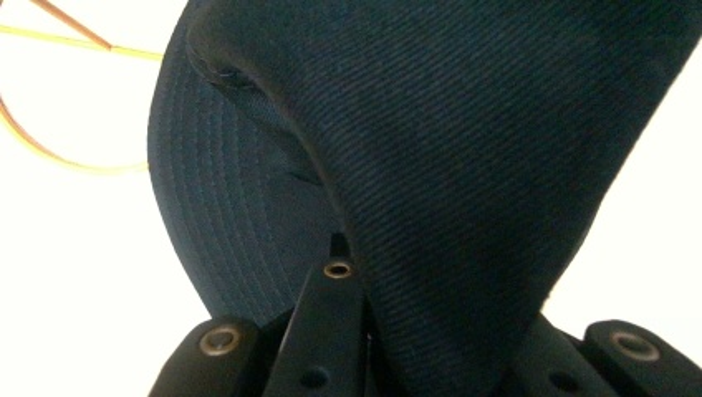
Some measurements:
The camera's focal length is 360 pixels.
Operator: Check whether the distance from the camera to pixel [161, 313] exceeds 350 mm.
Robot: no
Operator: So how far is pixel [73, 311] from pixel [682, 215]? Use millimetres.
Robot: 392
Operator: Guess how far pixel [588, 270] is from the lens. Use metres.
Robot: 0.227
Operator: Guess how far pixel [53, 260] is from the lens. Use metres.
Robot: 0.227
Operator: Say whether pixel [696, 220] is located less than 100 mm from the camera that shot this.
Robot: no
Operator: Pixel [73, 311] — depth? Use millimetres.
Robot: 226
